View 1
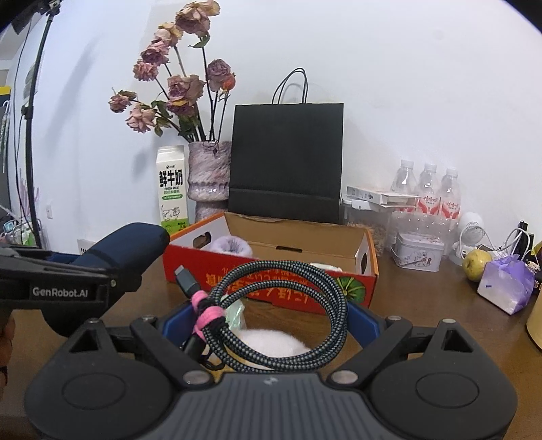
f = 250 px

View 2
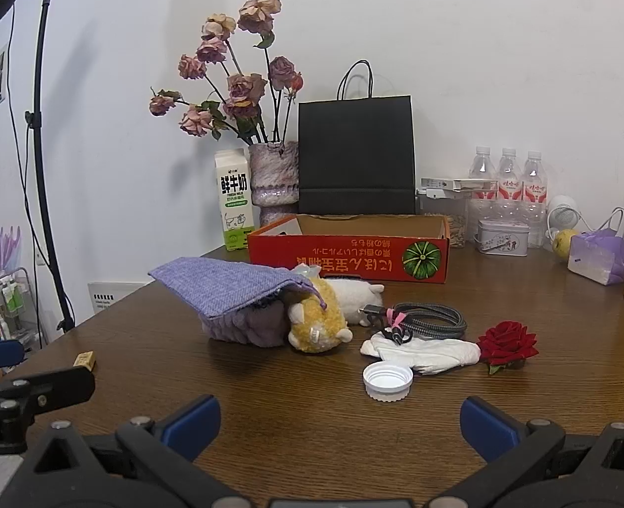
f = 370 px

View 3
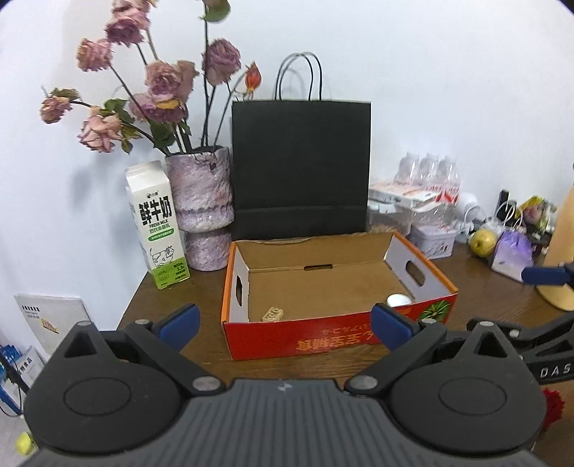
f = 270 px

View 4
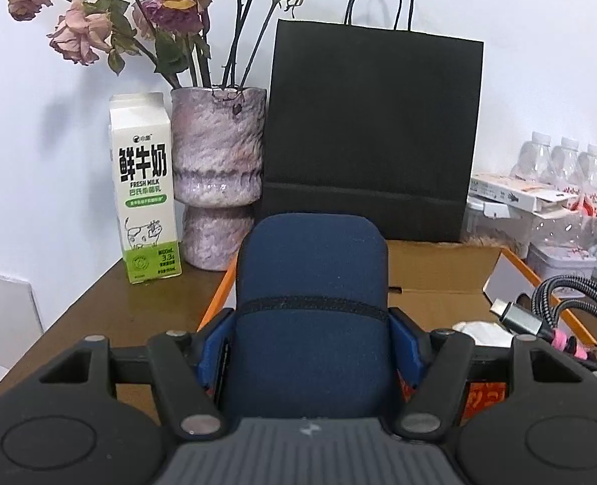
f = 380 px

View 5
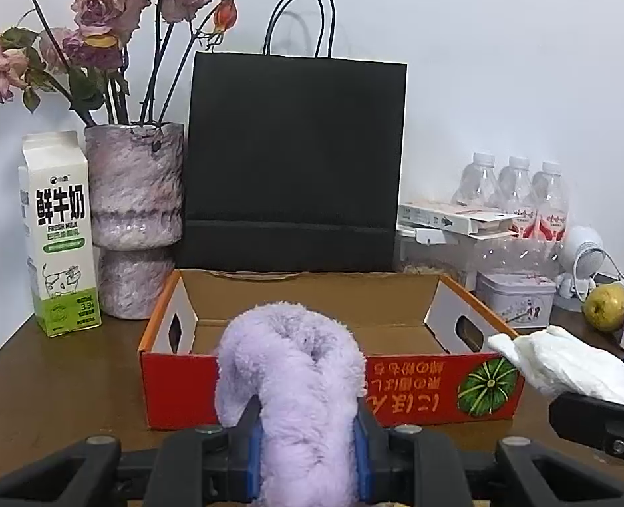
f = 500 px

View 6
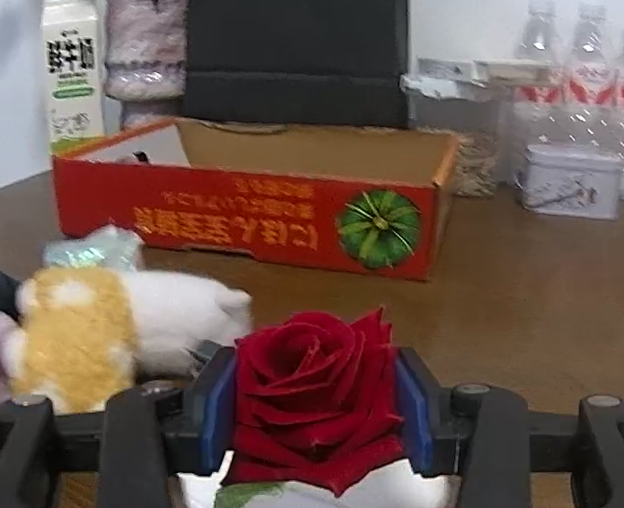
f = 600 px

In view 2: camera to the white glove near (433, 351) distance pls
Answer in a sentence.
Looking through the camera, the white glove near (433, 351) is about 319 millimeters away.
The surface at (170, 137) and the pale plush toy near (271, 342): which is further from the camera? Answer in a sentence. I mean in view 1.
In terms of distance to the camera, between the surface at (170, 137) and the pale plush toy near (271, 342) the larger belongs to the surface at (170, 137).
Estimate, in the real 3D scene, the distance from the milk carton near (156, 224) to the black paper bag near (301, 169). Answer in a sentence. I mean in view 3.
A straight line from the milk carton near (156, 224) to the black paper bag near (301, 169) would be 278 millimeters long.
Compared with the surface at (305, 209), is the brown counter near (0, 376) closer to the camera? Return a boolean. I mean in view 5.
True
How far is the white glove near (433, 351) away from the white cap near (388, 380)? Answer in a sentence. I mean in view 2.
The white glove near (433, 351) and the white cap near (388, 380) sit about 66 millimeters from each other.
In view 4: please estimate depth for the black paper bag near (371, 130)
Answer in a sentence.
The black paper bag near (371, 130) has a depth from the camera of 418 millimeters.
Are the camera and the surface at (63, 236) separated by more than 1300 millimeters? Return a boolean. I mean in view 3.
False
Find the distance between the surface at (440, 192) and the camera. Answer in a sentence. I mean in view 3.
The range from the camera to the surface at (440, 192) is 585 millimeters.
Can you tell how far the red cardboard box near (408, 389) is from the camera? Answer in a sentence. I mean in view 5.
In camera coordinates, the red cardboard box near (408, 389) has a depth of 387 millimeters.
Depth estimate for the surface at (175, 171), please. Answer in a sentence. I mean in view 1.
Seen from the camera, the surface at (175, 171) lies at a depth of 561 millimeters.
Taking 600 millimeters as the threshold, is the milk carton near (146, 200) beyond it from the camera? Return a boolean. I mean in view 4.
False
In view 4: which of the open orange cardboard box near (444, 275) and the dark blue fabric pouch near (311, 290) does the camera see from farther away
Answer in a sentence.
Of the pair the open orange cardboard box near (444, 275) and the dark blue fabric pouch near (311, 290), the one farther out is the open orange cardboard box.
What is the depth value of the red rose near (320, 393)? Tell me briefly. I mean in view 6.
The depth of the red rose near (320, 393) is 128 millimeters.
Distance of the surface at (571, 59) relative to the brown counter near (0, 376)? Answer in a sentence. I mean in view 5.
The straight-line distance between the brown counter near (0, 376) and the surface at (571, 59) is 904 millimeters.
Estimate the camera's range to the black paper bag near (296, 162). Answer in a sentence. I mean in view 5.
Relative to the camera, the black paper bag near (296, 162) sits at a depth of 573 millimeters.
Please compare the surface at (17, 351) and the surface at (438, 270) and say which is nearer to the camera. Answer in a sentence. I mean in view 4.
Out of the surface at (17, 351) and the surface at (438, 270), closest to the camera is the surface at (438, 270).
